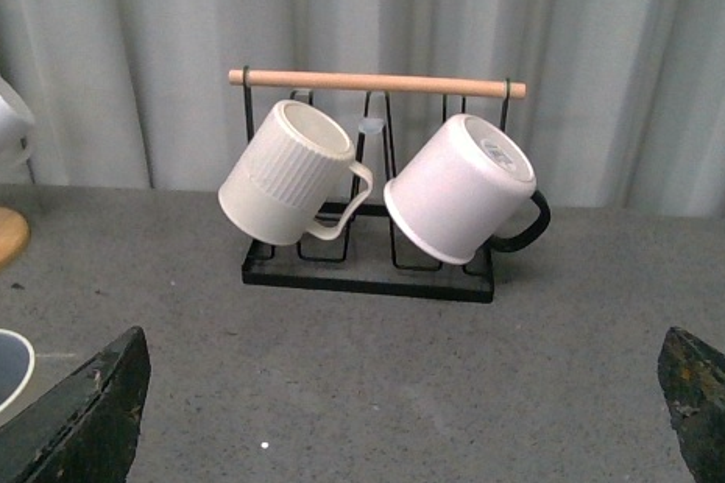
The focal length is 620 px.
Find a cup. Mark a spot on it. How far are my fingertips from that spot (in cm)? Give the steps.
Where the fingertips would meet: at (389, 343), depth ≈ 10.0 cm
Cup: at (300, 150), depth ≈ 47.1 cm
Ahead = object depth - fingertip depth = 47.1 - 10.0 = 37.1 cm
Right of the fingertips ≈ -3.9 cm
Down from the fingertips ≈ -6.3 cm
Distance = √(ahead² + right² + down²) = √(37.1² + (-3.9)² + (-6.3)²) = 37.8 cm
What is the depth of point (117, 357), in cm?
8.7
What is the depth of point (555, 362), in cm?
48.1
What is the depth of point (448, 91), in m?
0.513
